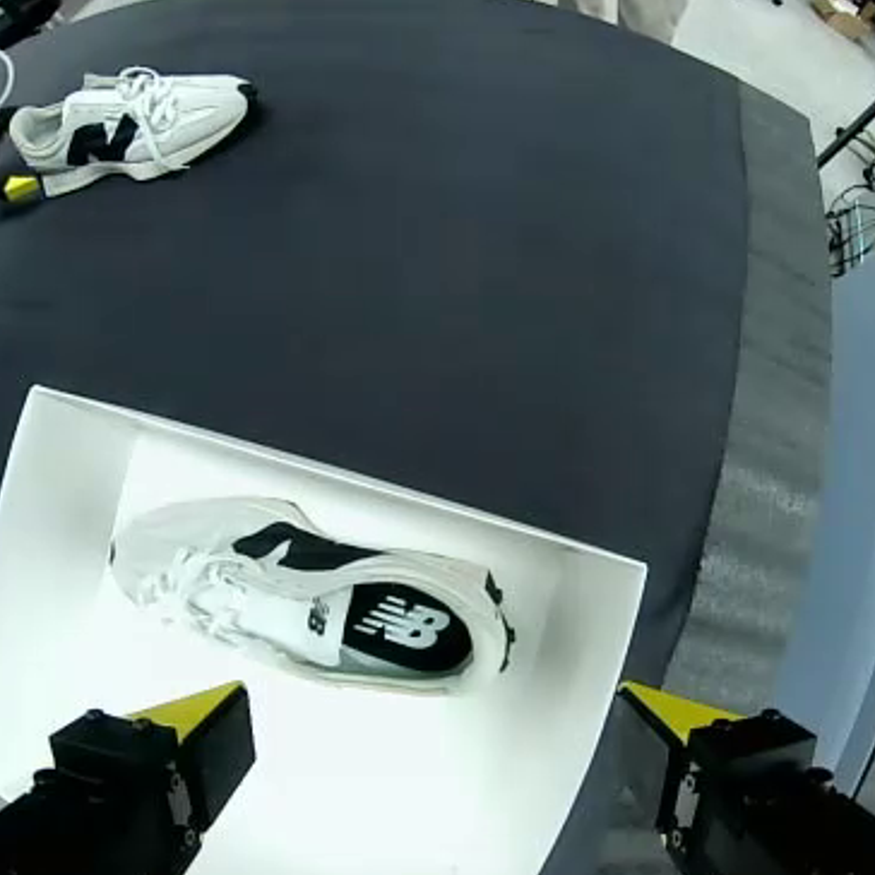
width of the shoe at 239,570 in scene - 82 mm
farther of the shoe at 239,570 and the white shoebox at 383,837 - The white shoebox
